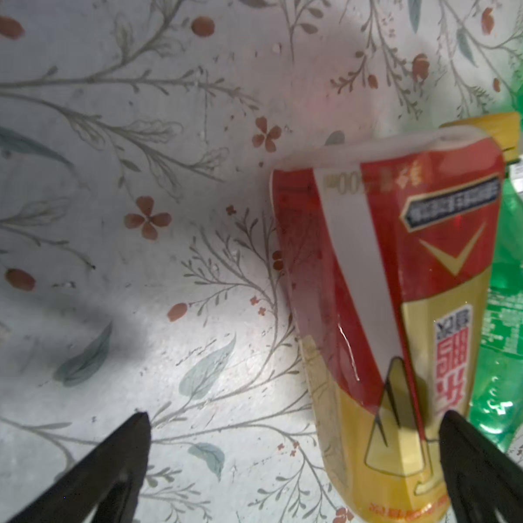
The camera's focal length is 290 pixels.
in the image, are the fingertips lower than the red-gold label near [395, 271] Yes
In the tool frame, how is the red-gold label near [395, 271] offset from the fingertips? Right 2.8 cm, up 5.1 cm, forward 0.7 cm
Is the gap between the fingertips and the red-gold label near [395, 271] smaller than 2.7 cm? No
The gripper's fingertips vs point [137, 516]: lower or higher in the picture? Higher
